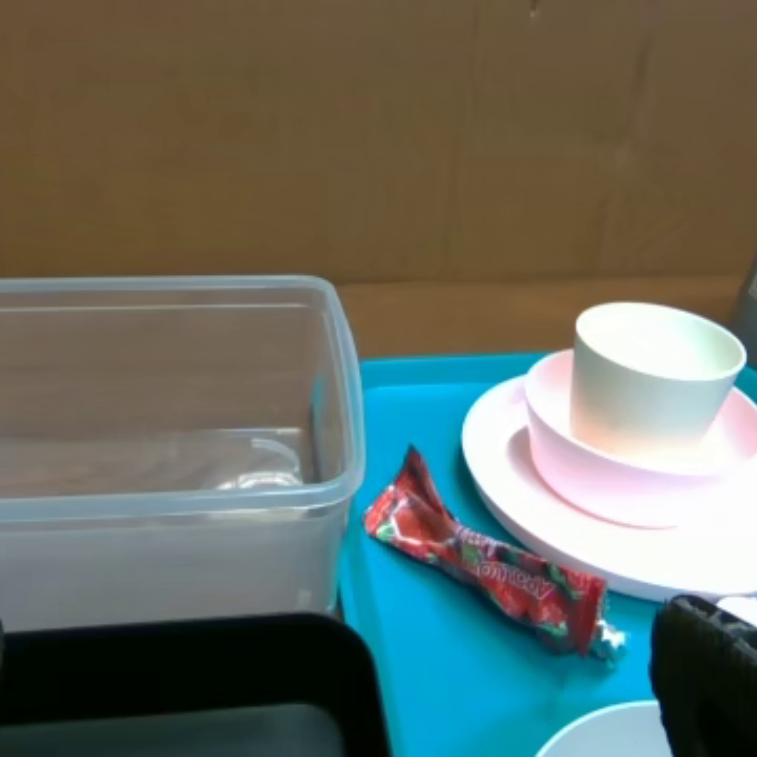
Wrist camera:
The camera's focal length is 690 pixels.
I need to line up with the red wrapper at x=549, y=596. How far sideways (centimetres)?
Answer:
8.8 cm right or so.
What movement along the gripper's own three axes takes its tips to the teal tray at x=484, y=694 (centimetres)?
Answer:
I'd say 6.0 cm right, 15.4 cm down and 11.3 cm forward.
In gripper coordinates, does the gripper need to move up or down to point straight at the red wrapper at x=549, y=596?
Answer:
For pointing at the red wrapper at x=549, y=596, the required vertical shift in the tool frame is down.
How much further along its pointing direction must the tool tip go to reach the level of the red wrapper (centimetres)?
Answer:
Around 13.6 cm to go.
